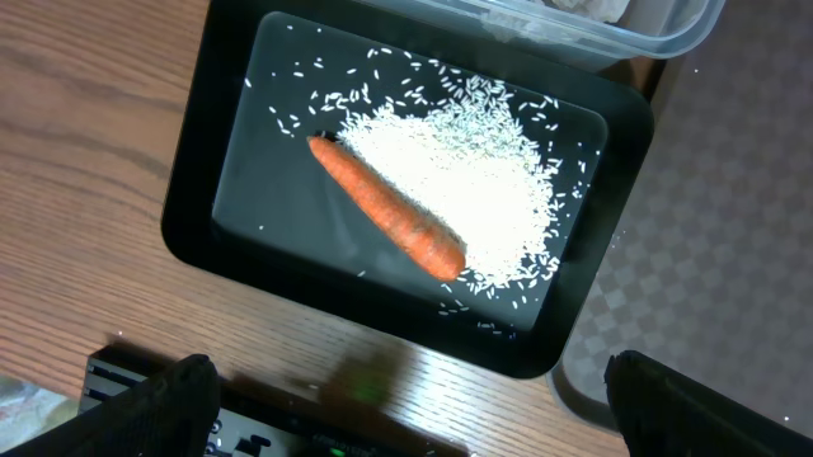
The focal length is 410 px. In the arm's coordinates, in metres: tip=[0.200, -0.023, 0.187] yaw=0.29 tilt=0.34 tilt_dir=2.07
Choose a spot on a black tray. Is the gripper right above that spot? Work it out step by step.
Black tray: pixel (249, 183)
Spot straight below the gripper: (427, 248)
Error right in the image: about -0.130 m
Error up in the image: about 0.041 m
Image right, in the arm's axes = (cos(yaw), sin(yaw)) = (cos(0.29), sin(0.29)) = (0.958, 0.286)
Image up, in the arm's axes = (-sin(yaw), cos(yaw)) = (-0.286, 0.958)
Move = error right * image right + error up * image up = -0.130 * (0.958, 0.286) + 0.041 * (-0.286, 0.958) = (-0.136, 0.002) m
Goal = tip + move = (0.200, -0.023) + (-0.136, 0.002) = (0.064, -0.021) m
Distance to move = sqrt((-0.136)^2 + 0.002^2) = 0.136 m
Lined up (within 0.02 m)? 0.136 >= 0.02, so no
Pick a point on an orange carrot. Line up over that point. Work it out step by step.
Orange carrot: pixel (416, 234)
Spot straight below the gripper: (427, 248)
Error right in the image: about -0.007 m
Error up in the image: about 0.009 m
Image right, in the arm's axes = (cos(yaw), sin(yaw)) = (cos(0.29), sin(0.29)) = (0.958, 0.286)
Image up, in the arm's axes = (-sin(yaw), cos(yaw)) = (-0.286, 0.958)
Move = error right * image right + error up * image up = -0.007 * (0.958, 0.286) + 0.009 * (-0.286, 0.958) = (-0.009, 0.007) m
Goal = tip + move = (0.200, -0.023) + (-0.009, 0.007) = (0.191, -0.016) m
Distance to move = sqrt((-0.009)^2 + 0.007^2) = 0.011 m
Lined up already (within 0.02 m)? 0.011 < 0.02, so yes
